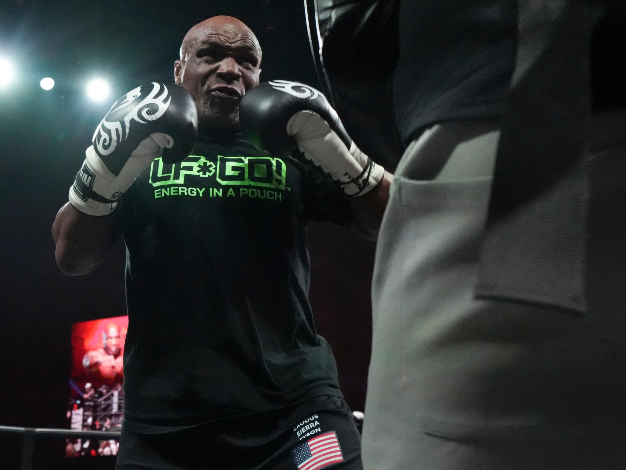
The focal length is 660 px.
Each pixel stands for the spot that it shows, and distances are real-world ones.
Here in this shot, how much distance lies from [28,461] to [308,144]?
164 centimetres

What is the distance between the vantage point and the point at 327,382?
150 cm

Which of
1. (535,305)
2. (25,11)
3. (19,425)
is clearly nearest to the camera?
(535,305)

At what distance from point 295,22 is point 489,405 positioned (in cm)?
449

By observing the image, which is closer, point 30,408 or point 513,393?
point 513,393

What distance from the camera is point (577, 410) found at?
1.43 ft

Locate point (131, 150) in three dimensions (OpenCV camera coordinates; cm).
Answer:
(-41, -19, 150)

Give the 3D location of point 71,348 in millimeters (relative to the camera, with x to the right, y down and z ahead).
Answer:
(-2046, 965, 5650)

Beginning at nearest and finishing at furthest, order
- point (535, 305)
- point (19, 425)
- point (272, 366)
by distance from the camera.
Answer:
point (535, 305) → point (272, 366) → point (19, 425)

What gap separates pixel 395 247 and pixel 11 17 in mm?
4788

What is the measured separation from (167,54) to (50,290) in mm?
2306

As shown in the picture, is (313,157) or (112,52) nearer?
(313,157)

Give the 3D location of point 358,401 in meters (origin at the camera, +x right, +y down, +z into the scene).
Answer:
(0.38, 1.41, 5.52)

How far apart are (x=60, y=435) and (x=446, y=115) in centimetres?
255

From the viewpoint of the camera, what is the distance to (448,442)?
0.47 meters

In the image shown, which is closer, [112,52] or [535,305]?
[535,305]

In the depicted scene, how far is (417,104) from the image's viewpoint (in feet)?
1.83

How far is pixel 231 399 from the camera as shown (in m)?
1.41

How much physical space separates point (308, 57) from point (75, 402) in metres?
3.41

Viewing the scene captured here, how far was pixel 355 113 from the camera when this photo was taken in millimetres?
738

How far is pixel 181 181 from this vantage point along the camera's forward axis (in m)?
1.61

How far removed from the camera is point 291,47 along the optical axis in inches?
189

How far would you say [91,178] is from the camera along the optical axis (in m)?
1.53
